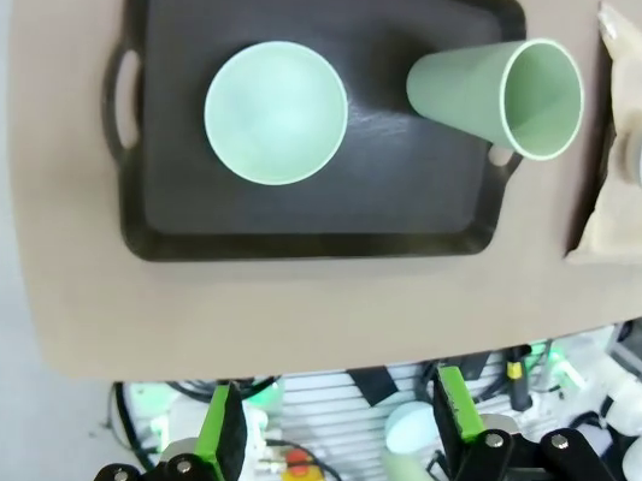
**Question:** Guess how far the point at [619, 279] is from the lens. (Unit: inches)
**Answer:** Close to 28.6 inches.

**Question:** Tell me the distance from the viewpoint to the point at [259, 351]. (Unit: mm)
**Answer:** 505 millimeters or so.

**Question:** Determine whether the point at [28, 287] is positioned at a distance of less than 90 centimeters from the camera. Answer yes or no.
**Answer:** Yes

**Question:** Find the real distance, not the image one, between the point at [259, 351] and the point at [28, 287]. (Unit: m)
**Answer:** About 0.272 meters apart.

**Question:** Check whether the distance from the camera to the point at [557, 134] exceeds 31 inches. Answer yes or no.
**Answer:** No

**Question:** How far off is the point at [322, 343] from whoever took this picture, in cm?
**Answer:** Approximately 53.6 centimeters.

